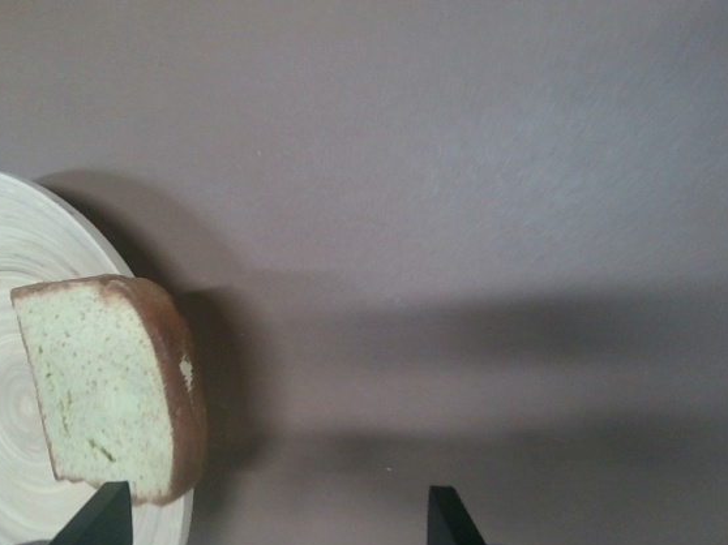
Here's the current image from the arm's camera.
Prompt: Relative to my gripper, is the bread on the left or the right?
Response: left

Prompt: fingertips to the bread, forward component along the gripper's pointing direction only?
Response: about 7.6 centimetres

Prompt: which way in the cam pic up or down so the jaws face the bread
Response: up

